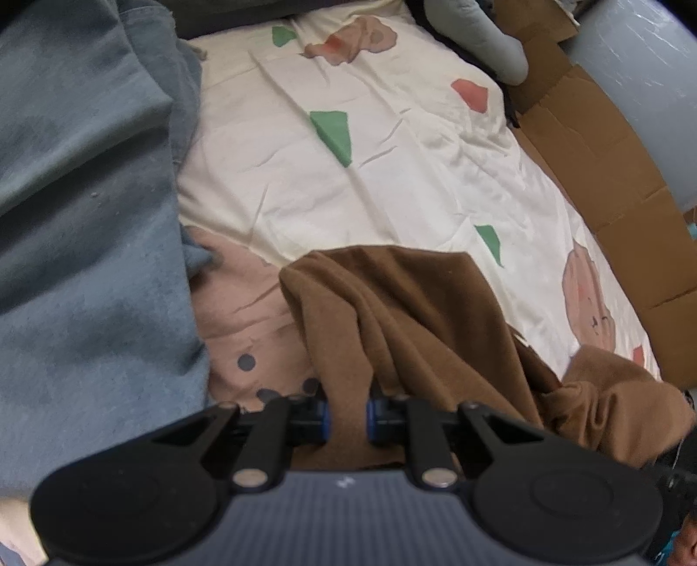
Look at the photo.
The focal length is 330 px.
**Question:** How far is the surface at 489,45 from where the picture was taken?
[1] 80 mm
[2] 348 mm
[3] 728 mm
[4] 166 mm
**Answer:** [2] 348 mm

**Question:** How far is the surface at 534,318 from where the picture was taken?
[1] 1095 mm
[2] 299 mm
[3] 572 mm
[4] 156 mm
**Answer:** [2] 299 mm

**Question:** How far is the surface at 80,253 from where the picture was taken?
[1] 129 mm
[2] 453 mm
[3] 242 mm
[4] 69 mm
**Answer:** [1] 129 mm

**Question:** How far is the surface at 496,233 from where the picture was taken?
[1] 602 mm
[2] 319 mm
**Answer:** [2] 319 mm

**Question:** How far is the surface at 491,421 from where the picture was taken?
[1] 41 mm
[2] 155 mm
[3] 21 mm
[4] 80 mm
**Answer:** [4] 80 mm

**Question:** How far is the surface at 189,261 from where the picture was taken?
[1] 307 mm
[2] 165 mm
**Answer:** [2] 165 mm

